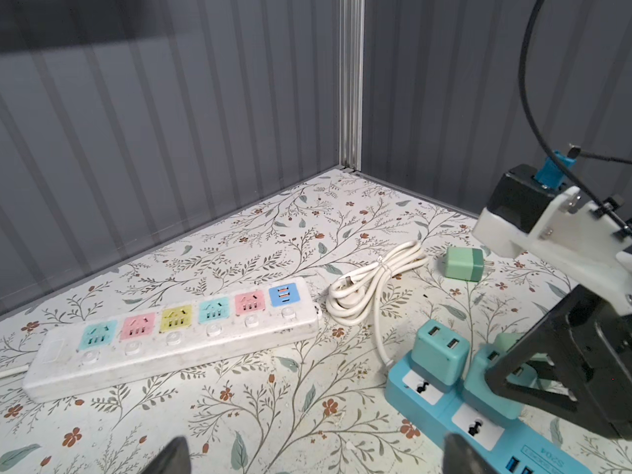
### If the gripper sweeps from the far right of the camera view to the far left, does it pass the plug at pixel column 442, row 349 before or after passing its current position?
Before.

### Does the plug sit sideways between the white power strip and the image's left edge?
No.

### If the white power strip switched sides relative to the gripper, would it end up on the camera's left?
No.

